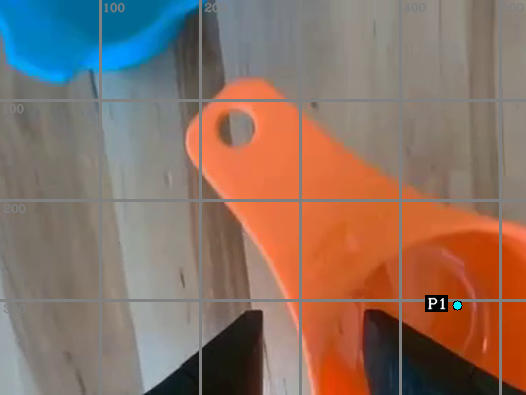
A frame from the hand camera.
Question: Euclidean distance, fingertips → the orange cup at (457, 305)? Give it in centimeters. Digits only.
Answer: 7.5

